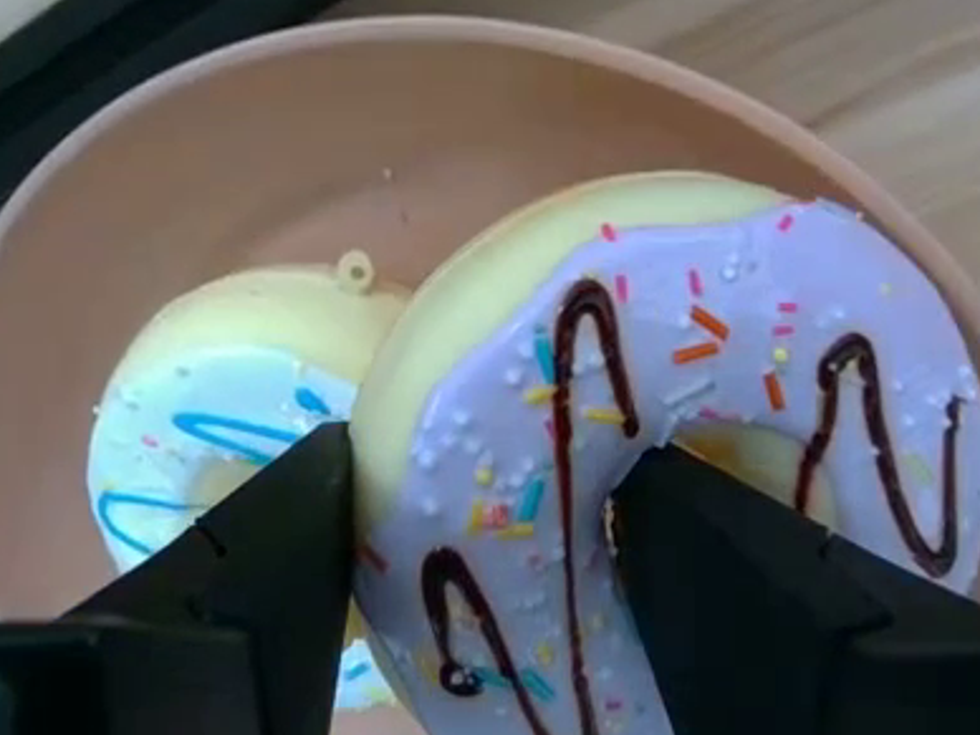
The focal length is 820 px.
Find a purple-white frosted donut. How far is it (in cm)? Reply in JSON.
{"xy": [791, 364], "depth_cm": 9.0}
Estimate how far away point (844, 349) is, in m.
0.091
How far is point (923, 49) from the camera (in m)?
0.121
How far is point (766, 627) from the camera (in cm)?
7.0
